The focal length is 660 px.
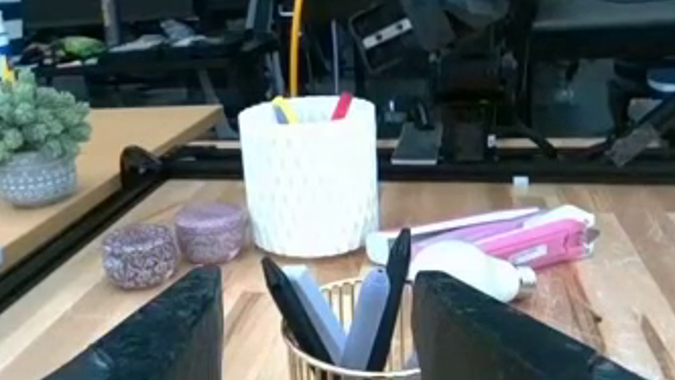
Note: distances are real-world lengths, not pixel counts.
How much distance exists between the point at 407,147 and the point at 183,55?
1563mm

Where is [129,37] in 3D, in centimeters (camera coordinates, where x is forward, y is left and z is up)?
(242.9, 79.7, 58.3)

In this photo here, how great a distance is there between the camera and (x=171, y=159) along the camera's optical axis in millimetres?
830

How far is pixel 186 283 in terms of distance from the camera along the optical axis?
9.6cm

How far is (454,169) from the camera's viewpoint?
0.76 meters

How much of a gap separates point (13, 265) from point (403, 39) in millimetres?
420

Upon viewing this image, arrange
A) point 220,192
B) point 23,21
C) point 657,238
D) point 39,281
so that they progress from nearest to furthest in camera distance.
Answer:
1. point 39,281
2. point 657,238
3. point 220,192
4. point 23,21

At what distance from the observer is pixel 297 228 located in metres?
0.56

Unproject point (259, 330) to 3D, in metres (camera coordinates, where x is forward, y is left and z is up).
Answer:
(0.465, 0.056, -0.100)

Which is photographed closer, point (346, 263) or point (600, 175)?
point (346, 263)

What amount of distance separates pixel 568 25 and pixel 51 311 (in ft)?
2.45

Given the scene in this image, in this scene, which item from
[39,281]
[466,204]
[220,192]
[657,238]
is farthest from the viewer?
[220,192]

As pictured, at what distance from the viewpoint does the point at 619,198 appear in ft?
2.25

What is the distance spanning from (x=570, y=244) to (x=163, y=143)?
1.964ft

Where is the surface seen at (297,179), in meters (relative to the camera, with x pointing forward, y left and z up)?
(0.540, 0.034, 0.008)

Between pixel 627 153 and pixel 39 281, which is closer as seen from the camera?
pixel 39 281

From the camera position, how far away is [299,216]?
55.1 cm

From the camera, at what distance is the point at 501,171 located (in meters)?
0.75

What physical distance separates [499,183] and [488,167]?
22mm

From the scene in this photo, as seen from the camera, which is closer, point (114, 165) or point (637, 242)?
point (637, 242)

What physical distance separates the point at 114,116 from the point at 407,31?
0.70 m

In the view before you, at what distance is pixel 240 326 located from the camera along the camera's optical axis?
18.55 inches

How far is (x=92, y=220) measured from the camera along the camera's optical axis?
26.01 inches
